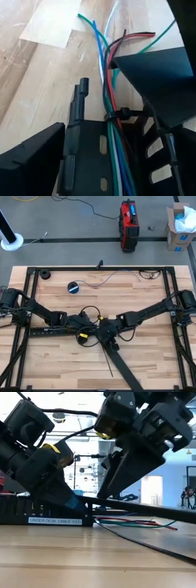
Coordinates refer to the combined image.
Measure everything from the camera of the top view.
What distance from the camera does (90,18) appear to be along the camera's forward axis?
20.7 centimetres

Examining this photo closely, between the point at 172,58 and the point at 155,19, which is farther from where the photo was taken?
the point at 155,19

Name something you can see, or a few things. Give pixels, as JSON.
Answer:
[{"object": "cables", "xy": [107, 81]}, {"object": "thin black tie", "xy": [116, 114]}]

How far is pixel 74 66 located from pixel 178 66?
8.7 cm

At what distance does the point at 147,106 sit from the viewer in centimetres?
8.6

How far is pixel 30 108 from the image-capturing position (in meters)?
0.126

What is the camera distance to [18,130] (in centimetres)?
11.6

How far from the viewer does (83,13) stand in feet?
0.690

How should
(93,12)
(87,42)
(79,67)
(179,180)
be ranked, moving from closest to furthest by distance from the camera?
(179,180) → (79,67) → (87,42) → (93,12)

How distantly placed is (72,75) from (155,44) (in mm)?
108

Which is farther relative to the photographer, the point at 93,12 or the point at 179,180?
the point at 93,12

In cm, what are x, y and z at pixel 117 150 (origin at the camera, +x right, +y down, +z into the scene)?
(1.1, 3.0, 9.9)

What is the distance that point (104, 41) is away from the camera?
0.609 ft

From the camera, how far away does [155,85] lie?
0.091 m

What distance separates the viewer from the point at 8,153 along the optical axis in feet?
0.216

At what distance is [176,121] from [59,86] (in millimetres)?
94

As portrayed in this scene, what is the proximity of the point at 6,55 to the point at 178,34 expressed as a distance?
0.199 meters

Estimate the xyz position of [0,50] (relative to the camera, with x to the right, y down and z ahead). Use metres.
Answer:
(-0.084, -0.041, 0.153)
